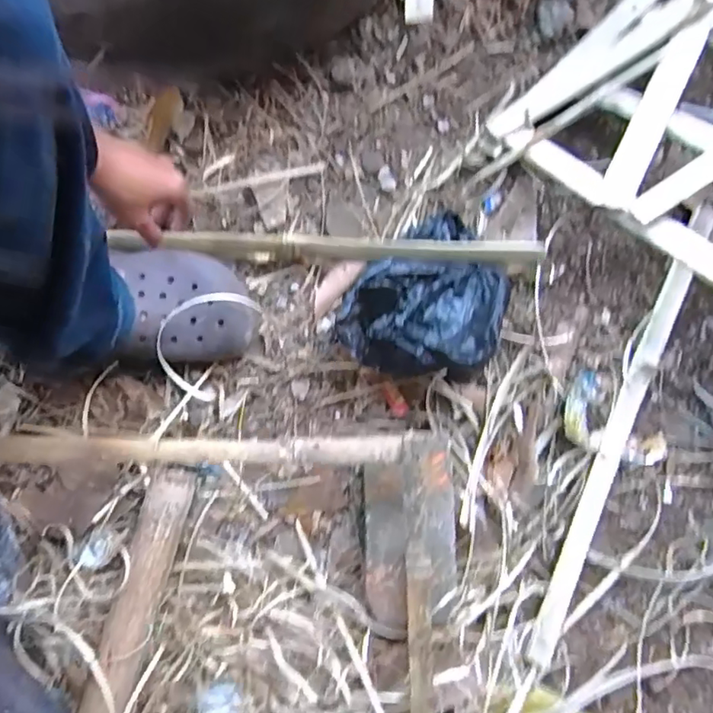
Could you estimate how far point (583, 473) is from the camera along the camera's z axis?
57.0 centimetres

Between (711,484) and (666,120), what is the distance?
0.386m

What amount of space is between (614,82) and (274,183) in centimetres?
39.7

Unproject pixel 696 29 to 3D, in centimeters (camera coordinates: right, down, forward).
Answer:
(37.0, -35.6, 59.3)

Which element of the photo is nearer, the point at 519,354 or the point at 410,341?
the point at 410,341

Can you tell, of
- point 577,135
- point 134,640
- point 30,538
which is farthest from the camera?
point 577,135

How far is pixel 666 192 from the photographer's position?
0.541 metres

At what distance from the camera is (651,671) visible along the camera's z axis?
52.7 cm

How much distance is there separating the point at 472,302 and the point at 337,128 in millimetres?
258

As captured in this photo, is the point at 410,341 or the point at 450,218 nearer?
the point at 410,341

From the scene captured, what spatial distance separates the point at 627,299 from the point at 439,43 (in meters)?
0.377

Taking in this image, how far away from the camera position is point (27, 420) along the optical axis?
591 millimetres

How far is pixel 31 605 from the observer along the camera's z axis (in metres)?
0.531

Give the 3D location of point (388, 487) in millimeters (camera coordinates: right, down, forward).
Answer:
(30, 120, 510)

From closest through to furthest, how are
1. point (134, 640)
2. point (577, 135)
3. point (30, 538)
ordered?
point (134, 640) < point (30, 538) < point (577, 135)

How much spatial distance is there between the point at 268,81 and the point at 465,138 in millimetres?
239

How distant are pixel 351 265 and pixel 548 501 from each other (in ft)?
1.035

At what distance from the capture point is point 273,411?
1.966 feet

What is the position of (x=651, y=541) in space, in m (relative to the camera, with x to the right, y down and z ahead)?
(0.298, 0.187, 0.563)

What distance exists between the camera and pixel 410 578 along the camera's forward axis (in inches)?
18.34

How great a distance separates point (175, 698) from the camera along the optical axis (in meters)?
0.531

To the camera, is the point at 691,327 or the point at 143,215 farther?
the point at 691,327

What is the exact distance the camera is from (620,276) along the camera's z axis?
63.4cm
